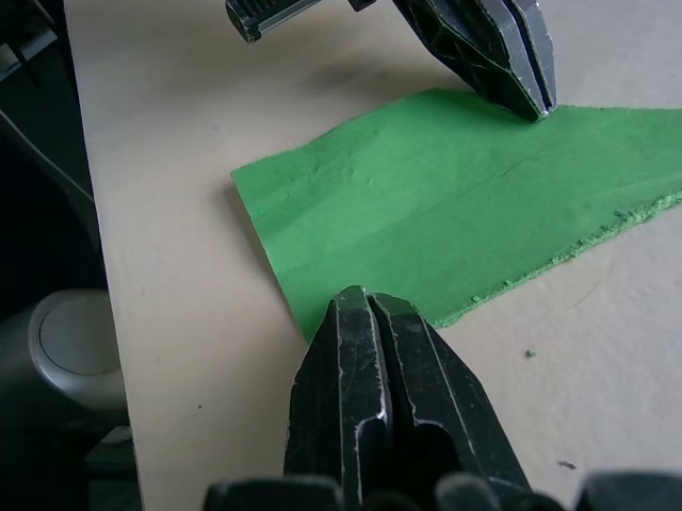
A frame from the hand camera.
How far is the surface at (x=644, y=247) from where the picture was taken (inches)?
I'd estimate 4.0 in.
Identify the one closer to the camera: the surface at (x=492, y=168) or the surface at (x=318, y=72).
The closer one is the surface at (x=492, y=168).
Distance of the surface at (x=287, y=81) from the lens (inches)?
6.5 in.
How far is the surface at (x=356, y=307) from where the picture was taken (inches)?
Roughly 3.1 in.
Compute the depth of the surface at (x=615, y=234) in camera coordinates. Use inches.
4.1 in.
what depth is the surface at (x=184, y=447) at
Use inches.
Looks like 4.0 in.
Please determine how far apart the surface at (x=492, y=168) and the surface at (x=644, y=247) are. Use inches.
That's roughly 1.7 in.
